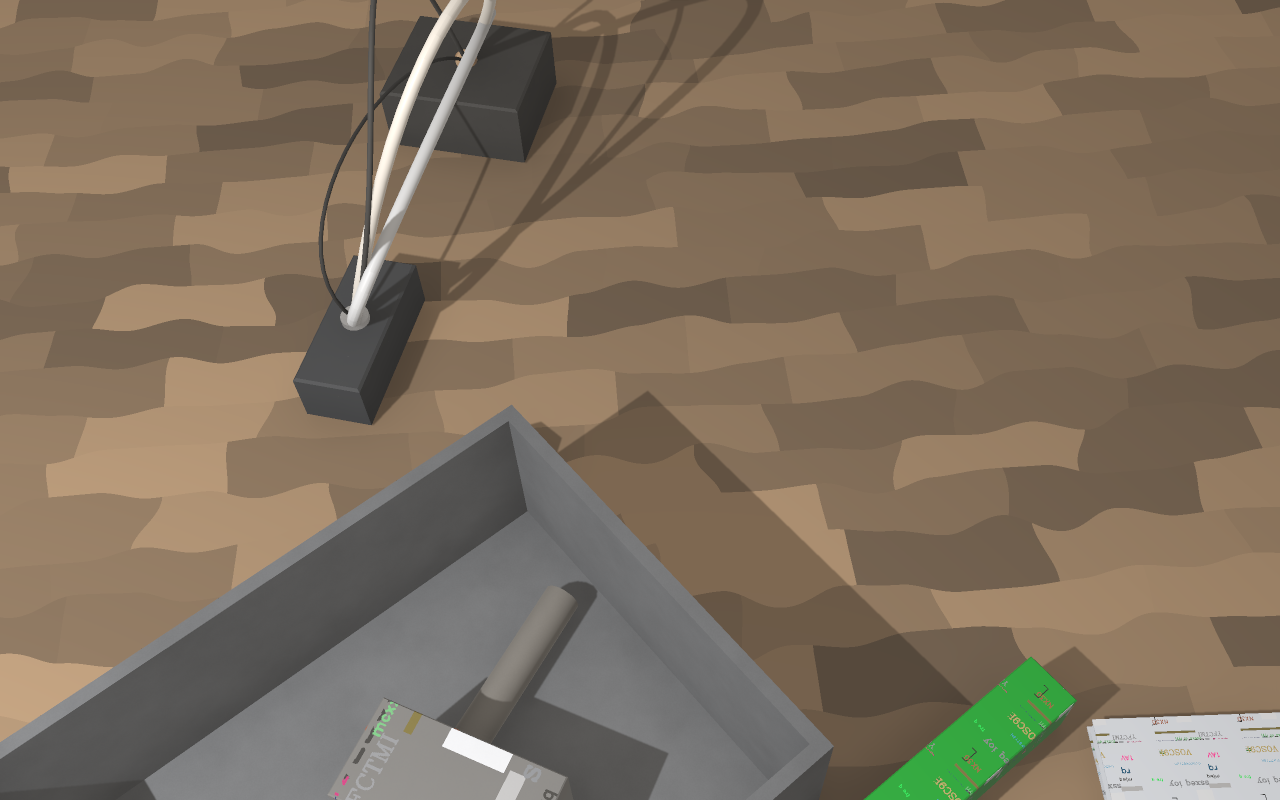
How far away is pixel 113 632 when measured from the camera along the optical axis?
2.810 feet

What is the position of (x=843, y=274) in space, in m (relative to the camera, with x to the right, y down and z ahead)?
(0.169, -0.104, 1.024)

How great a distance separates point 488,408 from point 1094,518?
0.457 metres

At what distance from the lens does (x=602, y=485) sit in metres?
0.913

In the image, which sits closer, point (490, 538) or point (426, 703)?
point (426, 703)

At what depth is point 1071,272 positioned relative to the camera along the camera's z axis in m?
1.018

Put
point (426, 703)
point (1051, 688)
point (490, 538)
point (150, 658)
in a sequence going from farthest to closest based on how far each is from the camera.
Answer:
point (490, 538) > point (426, 703) > point (1051, 688) > point (150, 658)

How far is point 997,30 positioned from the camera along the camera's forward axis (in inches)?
47.13

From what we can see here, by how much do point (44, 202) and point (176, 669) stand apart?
1.831 ft

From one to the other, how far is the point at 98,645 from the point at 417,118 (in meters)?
0.516

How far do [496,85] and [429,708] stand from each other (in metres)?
0.548

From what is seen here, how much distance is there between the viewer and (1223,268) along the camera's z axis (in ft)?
3.330

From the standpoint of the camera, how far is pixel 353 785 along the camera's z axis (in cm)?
70.7

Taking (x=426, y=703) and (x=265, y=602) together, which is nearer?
(x=265, y=602)

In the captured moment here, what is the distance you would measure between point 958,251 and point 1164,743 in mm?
433

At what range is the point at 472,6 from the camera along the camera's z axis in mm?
1244

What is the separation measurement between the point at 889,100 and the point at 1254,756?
644 mm

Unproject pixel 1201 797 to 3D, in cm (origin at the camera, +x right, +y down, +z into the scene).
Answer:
(34.4, 24.4, 75.5)

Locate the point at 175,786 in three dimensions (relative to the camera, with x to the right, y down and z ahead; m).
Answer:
(-0.298, 0.248, 0.789)

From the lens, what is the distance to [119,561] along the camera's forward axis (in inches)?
34.99

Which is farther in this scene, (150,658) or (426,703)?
(426,703)

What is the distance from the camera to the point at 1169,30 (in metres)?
1.189

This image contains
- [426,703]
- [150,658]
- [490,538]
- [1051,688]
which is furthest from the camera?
[490,538]
